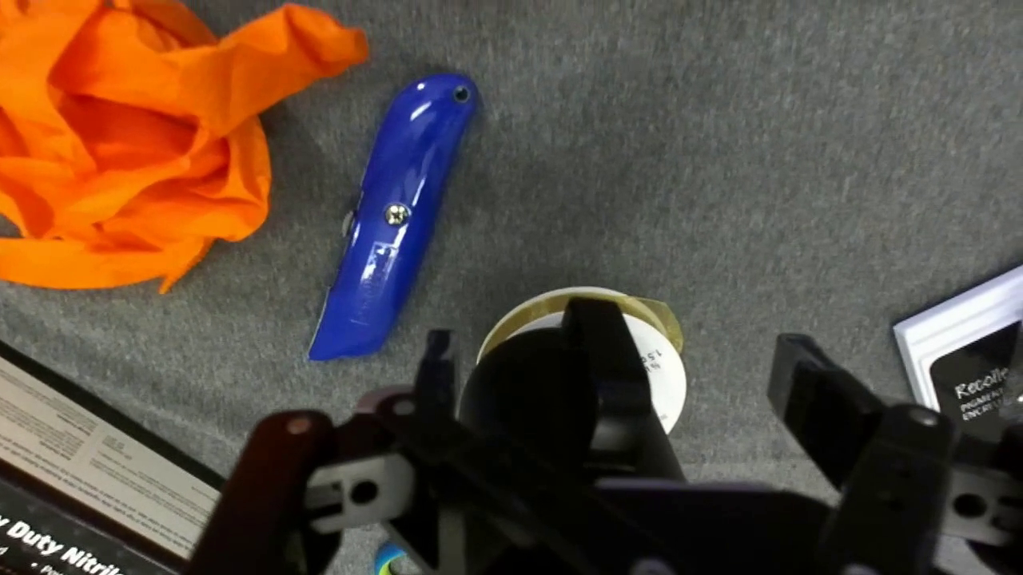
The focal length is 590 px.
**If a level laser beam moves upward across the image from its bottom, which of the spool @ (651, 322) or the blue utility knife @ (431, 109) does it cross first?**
The spool.

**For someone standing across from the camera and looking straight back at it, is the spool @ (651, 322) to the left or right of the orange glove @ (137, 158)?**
Left.

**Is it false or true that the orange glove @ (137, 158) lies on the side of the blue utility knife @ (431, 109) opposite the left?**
False.

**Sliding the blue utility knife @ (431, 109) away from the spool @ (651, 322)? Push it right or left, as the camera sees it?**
Left.

